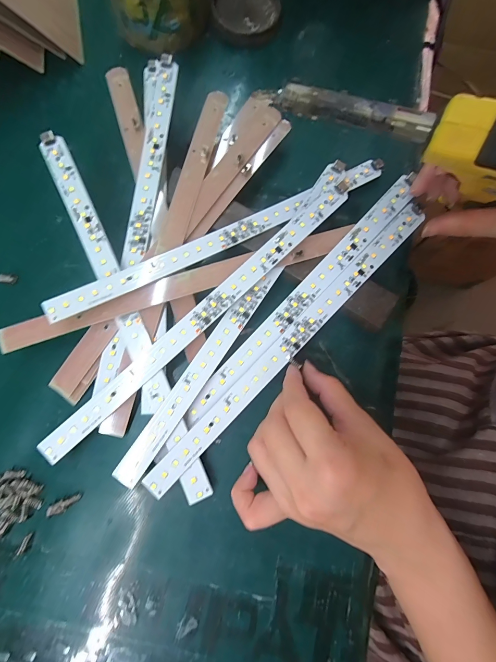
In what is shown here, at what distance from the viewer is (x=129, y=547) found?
0.205 metres

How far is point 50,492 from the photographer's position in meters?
0.213

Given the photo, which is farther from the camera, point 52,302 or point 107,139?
point 107,139

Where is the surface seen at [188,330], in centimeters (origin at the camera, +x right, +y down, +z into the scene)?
(-4.4, -0.1, 22.3)

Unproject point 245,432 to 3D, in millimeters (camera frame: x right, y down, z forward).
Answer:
(-2, 76, 226)

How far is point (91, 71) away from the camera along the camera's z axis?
0.286 metres

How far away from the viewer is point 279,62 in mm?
298

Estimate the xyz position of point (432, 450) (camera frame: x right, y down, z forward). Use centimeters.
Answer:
(17.5, 11.3, 28.7)

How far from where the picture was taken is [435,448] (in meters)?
0.286

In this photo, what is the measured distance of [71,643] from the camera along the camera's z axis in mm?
196

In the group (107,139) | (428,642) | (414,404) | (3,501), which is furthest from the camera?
(414,404)

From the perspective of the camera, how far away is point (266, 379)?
0.726 feet

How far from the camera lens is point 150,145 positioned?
0.238 meters

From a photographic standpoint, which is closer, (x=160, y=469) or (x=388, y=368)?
(x=160, y=469)

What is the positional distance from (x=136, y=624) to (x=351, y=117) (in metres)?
0.340

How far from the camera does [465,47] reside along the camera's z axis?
638mm

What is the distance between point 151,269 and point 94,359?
0.081m

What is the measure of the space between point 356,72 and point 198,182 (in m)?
0.231

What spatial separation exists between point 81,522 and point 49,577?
0.038 meters

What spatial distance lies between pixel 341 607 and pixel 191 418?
0.161 m

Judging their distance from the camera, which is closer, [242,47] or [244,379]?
[244,379]

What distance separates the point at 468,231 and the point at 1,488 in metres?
0.381

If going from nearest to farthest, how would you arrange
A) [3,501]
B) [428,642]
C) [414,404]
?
[428,642], [3,501], [414,404]
